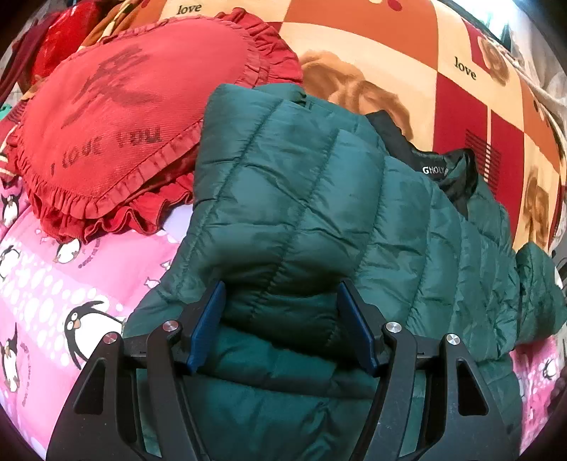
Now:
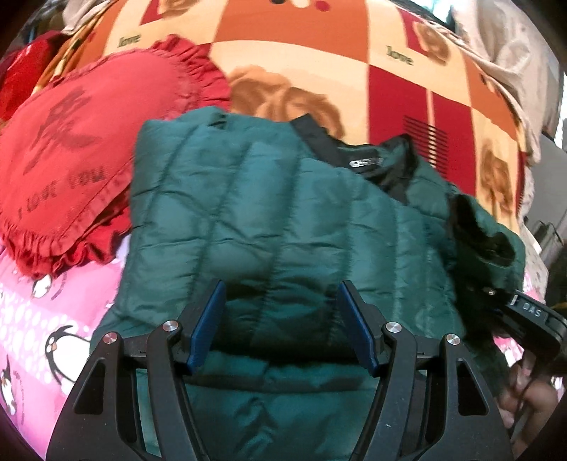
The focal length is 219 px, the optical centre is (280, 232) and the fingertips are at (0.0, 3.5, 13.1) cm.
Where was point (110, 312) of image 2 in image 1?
[154, 292]
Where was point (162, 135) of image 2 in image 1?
[244, 102]
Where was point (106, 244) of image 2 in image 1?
[153, 213]
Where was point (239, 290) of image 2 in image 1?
[321, 286]
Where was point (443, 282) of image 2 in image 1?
[487, 301]
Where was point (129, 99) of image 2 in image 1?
[194, 62]
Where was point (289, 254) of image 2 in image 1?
[375, 254]
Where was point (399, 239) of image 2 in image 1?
[463, 254]
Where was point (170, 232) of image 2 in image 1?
[253, 211]
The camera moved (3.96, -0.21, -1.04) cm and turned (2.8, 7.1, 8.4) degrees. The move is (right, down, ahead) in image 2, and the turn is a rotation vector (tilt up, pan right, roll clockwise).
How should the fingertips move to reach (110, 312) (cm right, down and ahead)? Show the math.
Same point in image 1: (154, 292)
Lens distortion: too large to triangulate
Depth by eye ≈ 11.4 cm
Right of the camera ≈ -12.3 cm
Down from the camera ≈ 5.8 cm
Offset = (right, down, depth) - fingertips = (-12.3, 5.8, 11.4) - (0.0, 3.5, 13.1) = (-12.3, 2.3, -1.7) cm
Would the fingertips close on that exact spot? no
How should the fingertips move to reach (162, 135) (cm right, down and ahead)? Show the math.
Same point in image 1: (244, 102)
Lens distortion: too large to triangulate
Depth by eye ≈ 14.6 cm
Right of the camera ≈ -9.6 cm
Down from the camera ≈ -7.9 cm
Offset = (right, down, depth) - fingertips = (-9.6, -7.9, 14.6) - (0.0, 3.5, 13.1) = (-9.6, -11.4, 1.5) cm
Would the fingertips close on that exact spot? no
